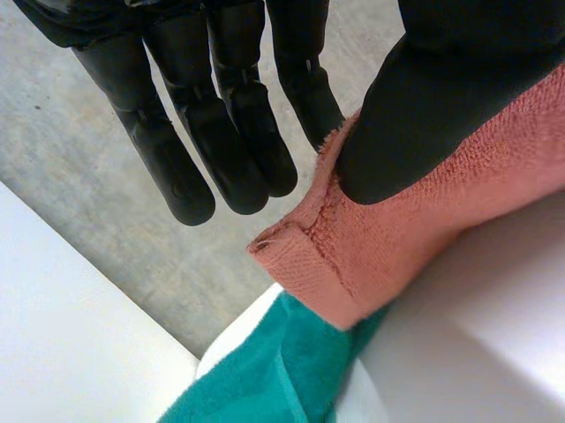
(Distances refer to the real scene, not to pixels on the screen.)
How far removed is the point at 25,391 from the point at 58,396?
0.032 m

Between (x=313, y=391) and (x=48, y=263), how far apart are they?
1.409 ft

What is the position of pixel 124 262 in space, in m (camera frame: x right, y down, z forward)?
(-0.267, 0.081, 0.583)

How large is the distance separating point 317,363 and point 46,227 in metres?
0.493

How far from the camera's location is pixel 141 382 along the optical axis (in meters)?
0.446

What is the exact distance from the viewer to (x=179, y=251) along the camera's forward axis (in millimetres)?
589

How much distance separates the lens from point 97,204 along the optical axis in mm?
566

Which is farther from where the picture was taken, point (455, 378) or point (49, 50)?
point (49, 50)

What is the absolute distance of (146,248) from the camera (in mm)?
583

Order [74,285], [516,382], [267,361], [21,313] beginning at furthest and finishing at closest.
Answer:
1. [74,285]
2. [21,313]
3. [267,361]
4. [516,382]

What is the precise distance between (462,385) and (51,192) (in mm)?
612

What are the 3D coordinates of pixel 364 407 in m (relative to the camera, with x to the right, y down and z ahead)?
(0.054, 0.130, 0.231)

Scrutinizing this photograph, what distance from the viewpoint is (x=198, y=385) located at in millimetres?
302

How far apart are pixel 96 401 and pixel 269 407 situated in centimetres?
24.8

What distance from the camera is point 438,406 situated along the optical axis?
7.67 inches

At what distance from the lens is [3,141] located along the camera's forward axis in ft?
1.767

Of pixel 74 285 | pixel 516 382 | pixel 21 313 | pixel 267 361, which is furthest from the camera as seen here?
pixel 74 285

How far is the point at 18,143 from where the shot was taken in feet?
1.775

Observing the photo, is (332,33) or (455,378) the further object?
(332,33)

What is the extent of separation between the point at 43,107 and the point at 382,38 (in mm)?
559

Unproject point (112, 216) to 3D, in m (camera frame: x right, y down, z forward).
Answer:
(-0.282, 0.003, 0.570)

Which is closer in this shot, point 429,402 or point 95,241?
point 429,402

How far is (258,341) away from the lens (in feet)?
1.121
